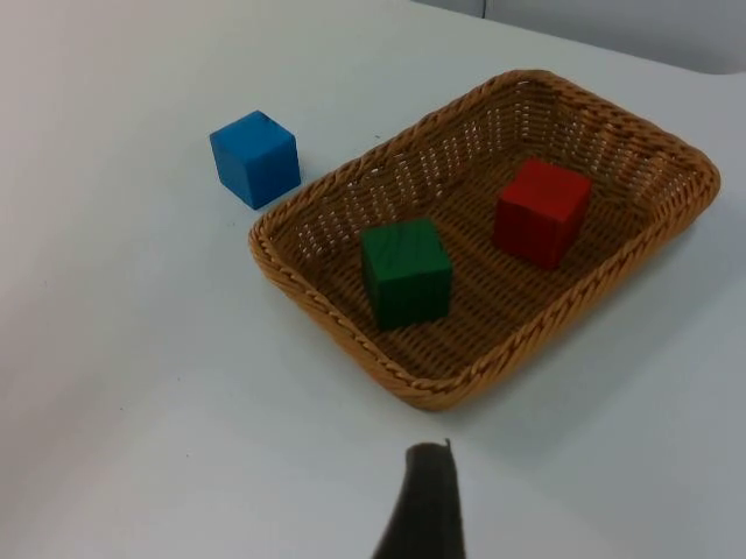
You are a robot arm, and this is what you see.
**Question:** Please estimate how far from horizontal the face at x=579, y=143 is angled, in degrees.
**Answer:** 73

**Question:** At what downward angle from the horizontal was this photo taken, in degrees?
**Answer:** 48

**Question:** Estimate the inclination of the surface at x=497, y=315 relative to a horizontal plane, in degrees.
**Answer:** 1

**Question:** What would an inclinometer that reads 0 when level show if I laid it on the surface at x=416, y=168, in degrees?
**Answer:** 73

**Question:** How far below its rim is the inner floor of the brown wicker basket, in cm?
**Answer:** 5.5

